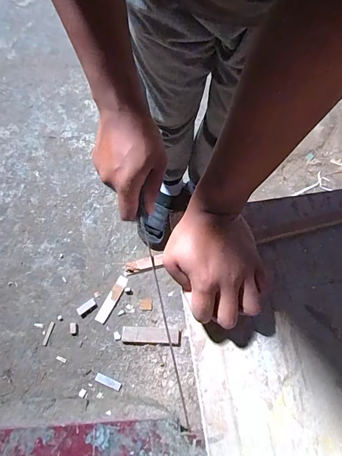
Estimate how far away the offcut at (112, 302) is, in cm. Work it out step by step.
Edges: (125, 277), (98, 322)
True span ≈ 17.3 cm
Span in the image = √((125 − 98)² + (322 − 277)²) = 52 px
Focal length ≈ 320 px
Distance from the camera = focal length × true span ÷ span in the image = 320 × 17.3 ÷ 52 = 106.5 cm
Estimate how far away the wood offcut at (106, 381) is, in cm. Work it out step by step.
Edges: (95, 376), (120, 388)
True span ≈ 8.3 cm
Span in the image = √((120 − 95)² + (388 − 376)²) = 28 px
Distance from the camera = focal length × true span ÷ span in the image = 320 × 8.3 ÷ 28 = 94.9 cm
